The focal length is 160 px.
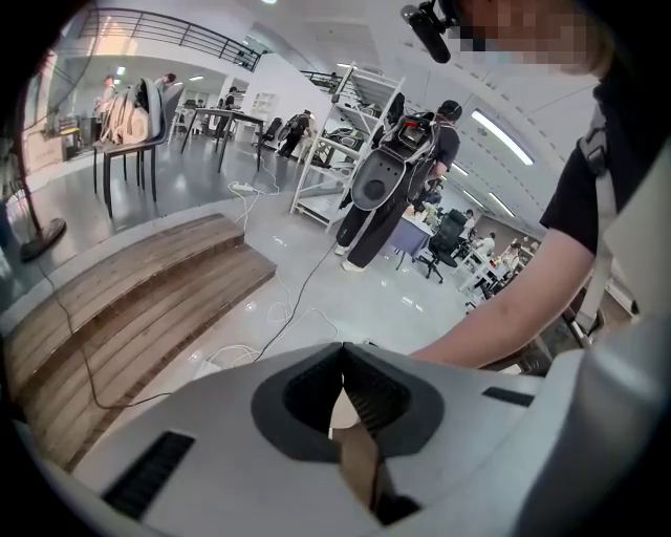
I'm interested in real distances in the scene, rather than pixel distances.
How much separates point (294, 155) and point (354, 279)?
4.76 metres

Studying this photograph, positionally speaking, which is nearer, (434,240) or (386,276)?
(386,276)

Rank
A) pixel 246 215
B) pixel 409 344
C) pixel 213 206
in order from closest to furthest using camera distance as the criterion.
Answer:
pixel 213 206, pixel 409 344, pixel 246 215

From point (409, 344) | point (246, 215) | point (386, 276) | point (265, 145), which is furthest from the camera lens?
point (265, 145)

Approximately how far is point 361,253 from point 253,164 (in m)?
2.46

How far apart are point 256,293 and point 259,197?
1009 millimetres

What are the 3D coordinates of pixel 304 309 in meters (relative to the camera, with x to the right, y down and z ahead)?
(-0.243, 0.307, 1.066)

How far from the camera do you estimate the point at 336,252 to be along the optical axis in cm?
178.2

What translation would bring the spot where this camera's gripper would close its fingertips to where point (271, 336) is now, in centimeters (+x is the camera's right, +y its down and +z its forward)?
(-40.1, 35.2, 71.8)

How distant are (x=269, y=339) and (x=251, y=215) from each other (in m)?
1.23

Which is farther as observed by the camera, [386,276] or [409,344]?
[386,276]

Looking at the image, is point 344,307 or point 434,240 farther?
point 434,240

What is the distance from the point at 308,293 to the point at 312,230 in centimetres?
102.3

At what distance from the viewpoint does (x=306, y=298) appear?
1.15 meters

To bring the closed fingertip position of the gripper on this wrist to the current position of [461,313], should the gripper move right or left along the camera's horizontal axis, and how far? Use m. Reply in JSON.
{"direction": "right", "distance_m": 1.934}

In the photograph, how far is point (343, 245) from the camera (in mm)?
1755

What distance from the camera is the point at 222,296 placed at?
76.1 cm

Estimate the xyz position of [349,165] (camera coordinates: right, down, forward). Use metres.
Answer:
(0.151, -1.499, 2.127)

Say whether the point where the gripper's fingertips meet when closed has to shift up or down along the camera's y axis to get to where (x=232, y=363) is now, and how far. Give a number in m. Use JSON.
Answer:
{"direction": "down", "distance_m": 0.431}

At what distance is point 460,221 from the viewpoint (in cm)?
235.5

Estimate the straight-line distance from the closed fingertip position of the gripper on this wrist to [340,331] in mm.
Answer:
1029

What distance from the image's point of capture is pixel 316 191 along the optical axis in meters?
2.61

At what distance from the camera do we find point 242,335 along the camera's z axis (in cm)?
75.4

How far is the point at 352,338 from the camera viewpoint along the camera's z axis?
41.55 inches

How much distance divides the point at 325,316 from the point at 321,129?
1977 millimetres

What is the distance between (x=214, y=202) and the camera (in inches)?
39.96

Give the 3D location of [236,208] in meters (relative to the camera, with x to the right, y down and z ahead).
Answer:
(-0.933, -0.523, 1.245)
